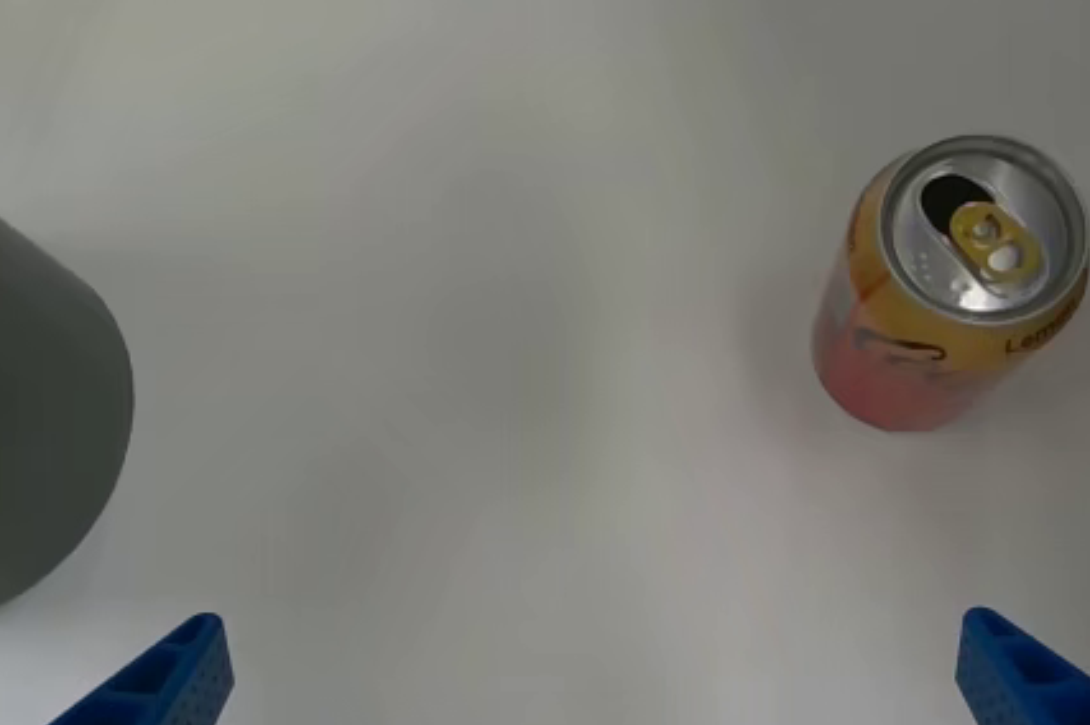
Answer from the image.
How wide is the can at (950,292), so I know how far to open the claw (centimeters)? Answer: Around 6.3 centimeters, I'd say.
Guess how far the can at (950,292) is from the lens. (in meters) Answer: Around 0.264 meters.
